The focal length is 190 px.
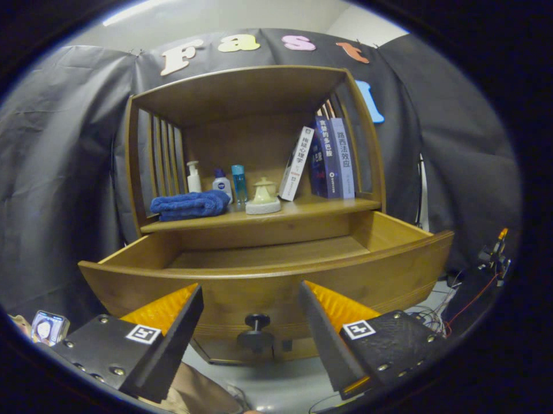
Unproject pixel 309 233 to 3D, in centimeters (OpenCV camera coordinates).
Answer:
(8.8, 7.8, 48.9)

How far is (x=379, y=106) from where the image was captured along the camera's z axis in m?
0.723

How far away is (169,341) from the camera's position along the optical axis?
0.173ft

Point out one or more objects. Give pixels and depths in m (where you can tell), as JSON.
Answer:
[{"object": "small white bottle", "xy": [222, 185], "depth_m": 0.600}, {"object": "white pump bottle", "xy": [193, 177], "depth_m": 0.578}, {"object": "folded blue towel", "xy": [190, 204], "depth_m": 0.383}, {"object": "screen", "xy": [48, 326]}, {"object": "countertop", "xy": [315, 208], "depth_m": 0.390}, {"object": "cream lidded dish", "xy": [263, 199], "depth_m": 0.378}]

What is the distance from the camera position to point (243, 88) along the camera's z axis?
0.415 metres

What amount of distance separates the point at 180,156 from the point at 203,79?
0.369m

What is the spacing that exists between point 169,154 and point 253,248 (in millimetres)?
422

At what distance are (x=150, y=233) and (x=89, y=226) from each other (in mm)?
475

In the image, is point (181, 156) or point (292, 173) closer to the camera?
point (292, 173)

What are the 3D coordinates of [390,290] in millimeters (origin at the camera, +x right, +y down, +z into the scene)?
(132, 103, 164)

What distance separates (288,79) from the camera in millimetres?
388

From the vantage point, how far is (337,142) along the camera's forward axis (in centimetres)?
45.6

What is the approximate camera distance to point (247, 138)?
25.86 inches

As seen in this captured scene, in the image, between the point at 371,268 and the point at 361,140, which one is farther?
the point at 361,140

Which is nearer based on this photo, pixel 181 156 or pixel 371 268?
pixel 371 268

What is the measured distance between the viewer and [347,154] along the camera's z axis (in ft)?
1.509

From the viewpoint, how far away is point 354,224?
0.459 meters

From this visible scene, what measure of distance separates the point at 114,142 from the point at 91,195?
0.311 meters
